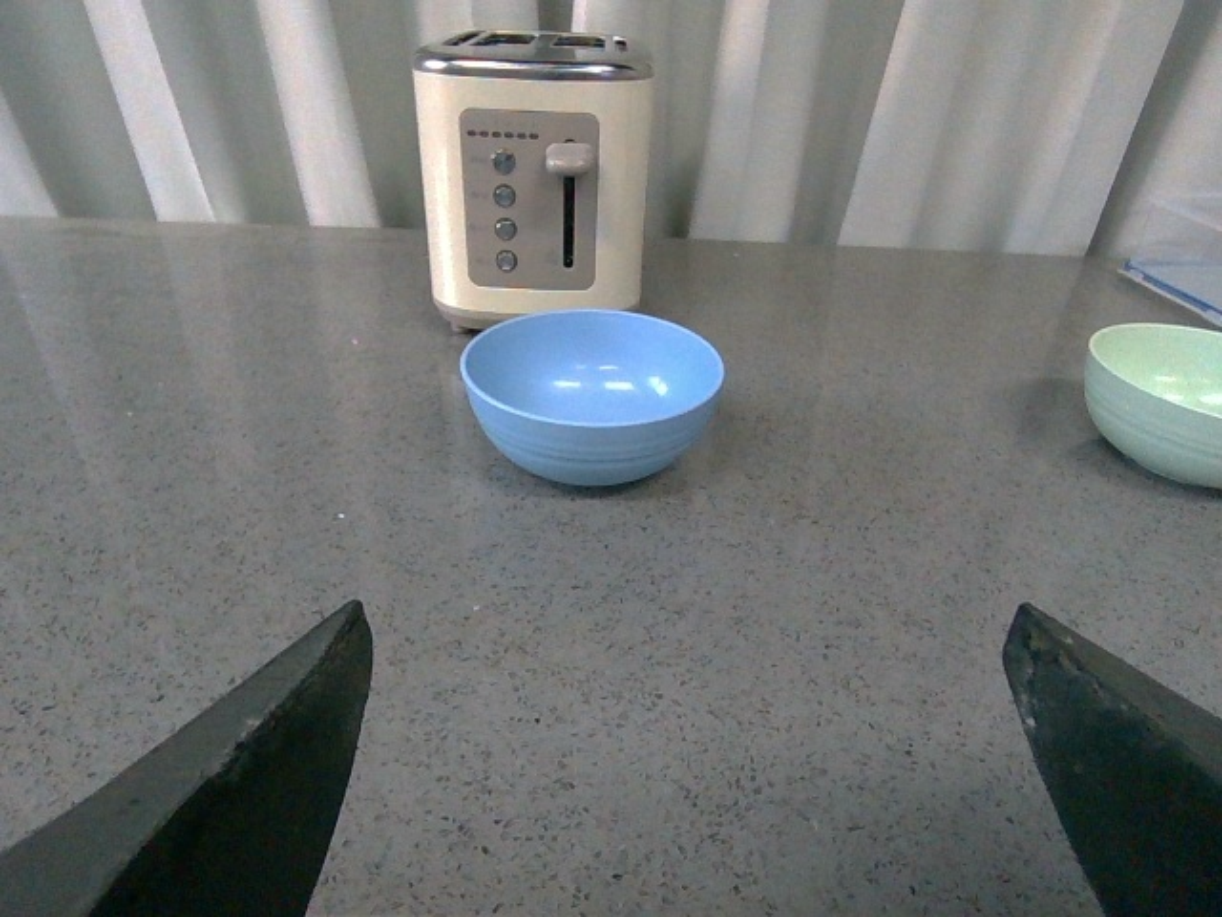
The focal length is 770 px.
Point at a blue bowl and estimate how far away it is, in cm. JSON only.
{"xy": [594, 396], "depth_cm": 45.2}
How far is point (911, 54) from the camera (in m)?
0.69
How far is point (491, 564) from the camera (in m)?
0.34
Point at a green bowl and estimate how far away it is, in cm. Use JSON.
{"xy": [1163, 400], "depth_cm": 38.1}
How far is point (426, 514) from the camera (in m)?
0.37
